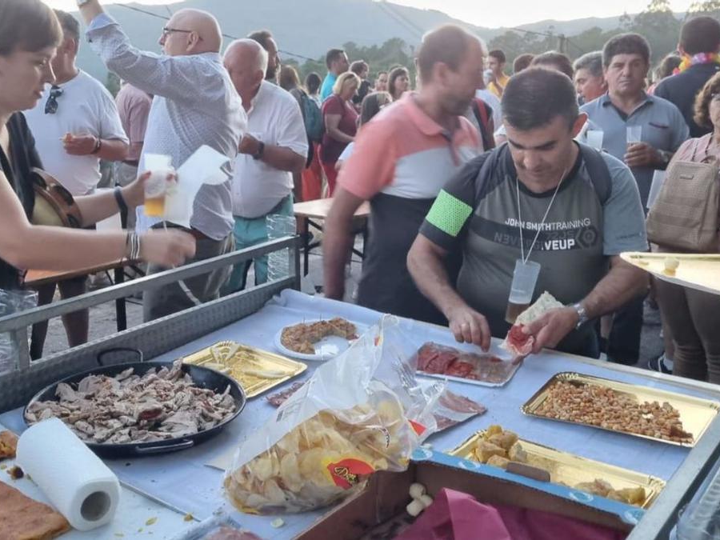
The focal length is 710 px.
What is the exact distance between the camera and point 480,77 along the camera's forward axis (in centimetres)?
289

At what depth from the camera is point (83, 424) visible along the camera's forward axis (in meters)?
1.59

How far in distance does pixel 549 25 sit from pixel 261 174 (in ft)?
129

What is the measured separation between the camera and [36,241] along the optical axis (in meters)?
1.70

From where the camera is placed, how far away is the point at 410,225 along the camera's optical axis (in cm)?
280

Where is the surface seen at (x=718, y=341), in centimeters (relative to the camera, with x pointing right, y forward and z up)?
(172, 351, -34)

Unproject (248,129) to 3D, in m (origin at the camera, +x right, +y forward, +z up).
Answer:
(-0.75, 4.75, 0.95)

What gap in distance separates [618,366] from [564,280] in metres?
0.37

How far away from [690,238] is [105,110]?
326 cm

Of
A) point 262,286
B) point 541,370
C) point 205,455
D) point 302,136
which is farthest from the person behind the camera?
point 302,136

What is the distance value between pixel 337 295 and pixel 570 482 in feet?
5.73

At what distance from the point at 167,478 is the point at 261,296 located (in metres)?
1.18

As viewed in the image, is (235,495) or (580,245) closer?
(235,495)

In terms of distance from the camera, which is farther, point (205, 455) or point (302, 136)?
point (302, 136)

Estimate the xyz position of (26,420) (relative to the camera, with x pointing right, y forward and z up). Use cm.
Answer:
(-77, 160, -35)

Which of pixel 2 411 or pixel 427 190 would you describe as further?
pixel 427 190

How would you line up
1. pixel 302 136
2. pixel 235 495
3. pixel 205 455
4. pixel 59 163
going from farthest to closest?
pixel 302 136 → pixel 59 163 → pixel 205 455 → pixel 235 495

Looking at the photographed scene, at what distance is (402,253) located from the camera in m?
2.81

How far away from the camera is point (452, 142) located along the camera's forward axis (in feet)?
9.37

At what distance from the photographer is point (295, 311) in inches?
102

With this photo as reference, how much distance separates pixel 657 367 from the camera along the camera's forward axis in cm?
464

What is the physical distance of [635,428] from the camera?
1.77 meters

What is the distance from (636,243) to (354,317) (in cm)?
97
